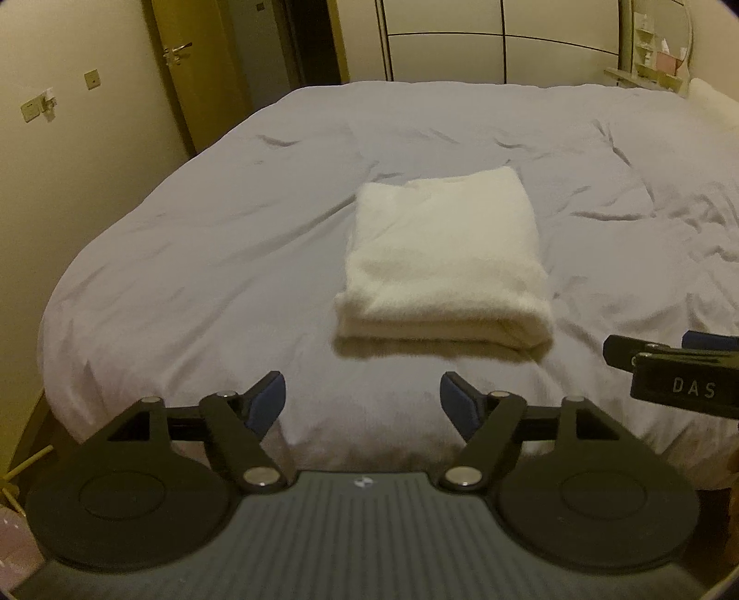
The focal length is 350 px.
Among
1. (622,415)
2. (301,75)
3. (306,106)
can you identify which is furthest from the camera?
(301,75)

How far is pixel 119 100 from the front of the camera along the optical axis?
114.5 cm

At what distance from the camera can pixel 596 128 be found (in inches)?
29.84

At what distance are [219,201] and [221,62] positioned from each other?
203.6 centimetres

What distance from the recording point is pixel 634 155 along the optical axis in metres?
0.618

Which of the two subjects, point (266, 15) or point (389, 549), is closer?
point (389, 549)

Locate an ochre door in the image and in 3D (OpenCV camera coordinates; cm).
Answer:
(184,69), at (-111.7, -138.8, 150.5)

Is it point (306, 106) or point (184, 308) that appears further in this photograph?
point (306, 106)

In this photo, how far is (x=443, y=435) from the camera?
0.272m

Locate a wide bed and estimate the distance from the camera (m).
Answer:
(231, 257), 0.481 m

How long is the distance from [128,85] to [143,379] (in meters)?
1.760

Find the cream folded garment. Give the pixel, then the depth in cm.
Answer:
(444, 272), 32.4 cm

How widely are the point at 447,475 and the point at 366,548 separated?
2.4 centimetres

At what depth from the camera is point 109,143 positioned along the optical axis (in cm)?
113.5

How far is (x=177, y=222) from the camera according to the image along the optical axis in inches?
23.39

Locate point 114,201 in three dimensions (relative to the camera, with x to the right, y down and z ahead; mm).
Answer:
(-1200, -454, 1238)

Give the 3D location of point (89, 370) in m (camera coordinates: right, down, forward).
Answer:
(-0.408, 0.105, 0.368)

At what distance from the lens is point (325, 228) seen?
1.677 feet

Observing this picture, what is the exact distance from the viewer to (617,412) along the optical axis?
253 millimetres

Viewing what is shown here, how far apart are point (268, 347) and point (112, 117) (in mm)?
1631
